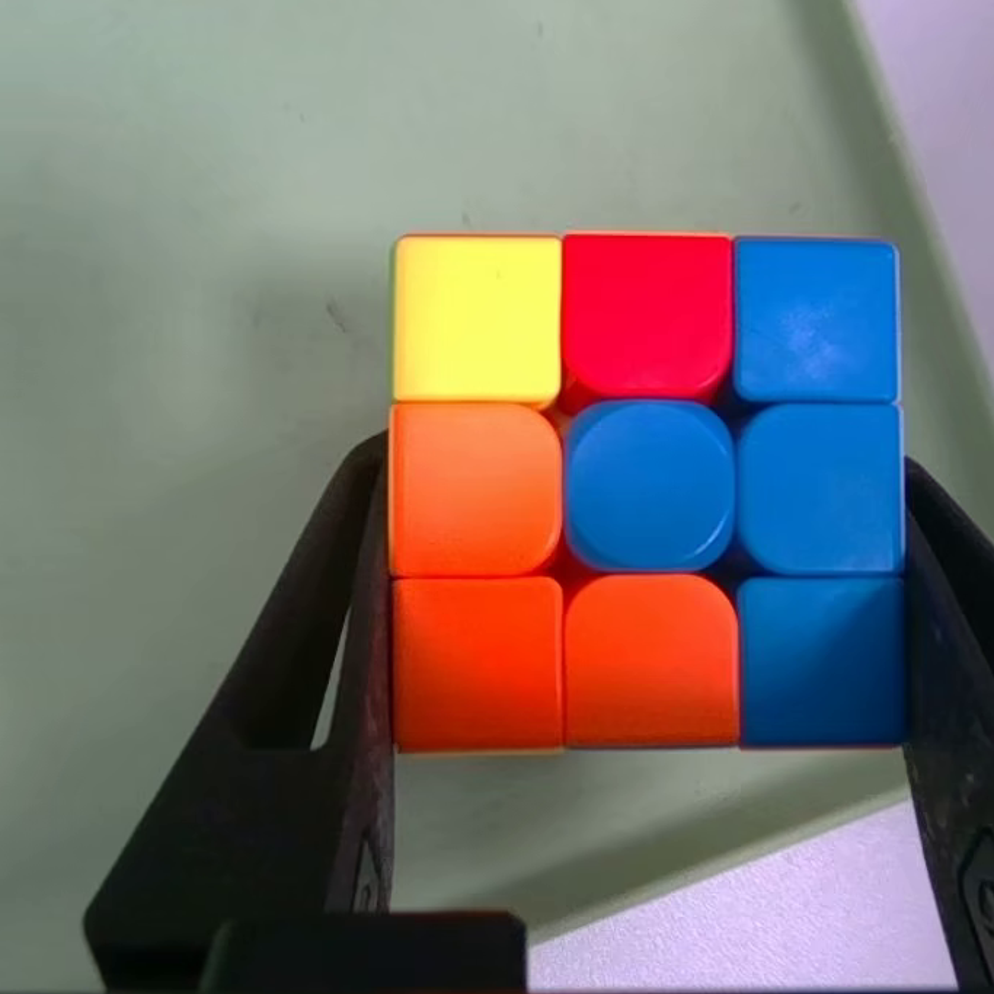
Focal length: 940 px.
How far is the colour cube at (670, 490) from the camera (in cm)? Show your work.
Physical span ≈ 5.8 cm
Edge pixels: (388, 493), (901, 489)
Span in pixels = sqrt((901 - 388)^2 + (493 - 489)^2) = 513 px
Distance = focal length * physical span / span in pixels = 940 * 5.8 / 513 = 10.6 cm
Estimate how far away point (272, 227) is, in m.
0.171
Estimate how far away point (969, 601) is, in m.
0.102
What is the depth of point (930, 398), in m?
0.182
